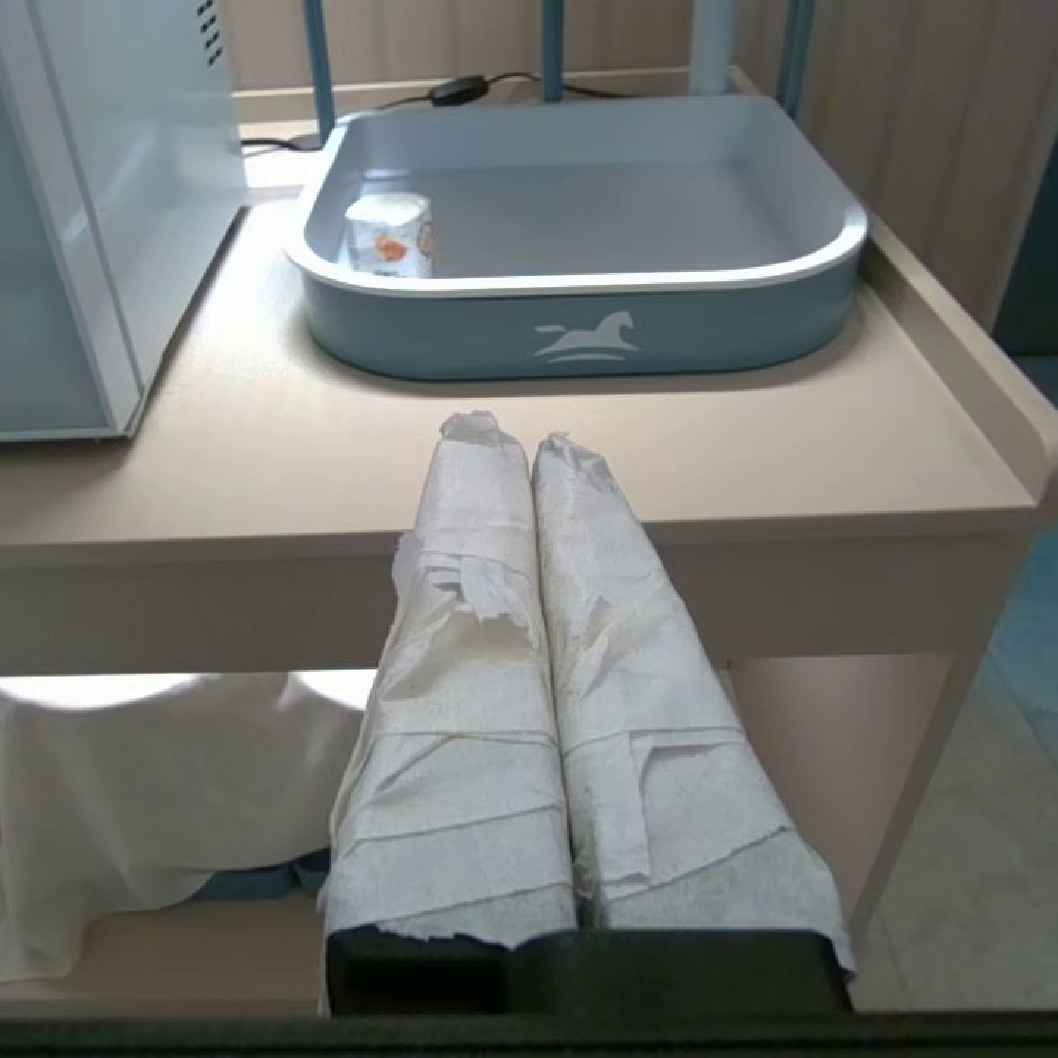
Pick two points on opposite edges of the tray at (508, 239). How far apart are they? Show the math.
True size ≈ 33.4 cm
Edge pixels: (287, 247), (867, 228)
Size in the image = √((867 - 287)² + (247 - 228)²) = 580 px
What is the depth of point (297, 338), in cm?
59.0
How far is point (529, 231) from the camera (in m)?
0.713
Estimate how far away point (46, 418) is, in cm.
48.9
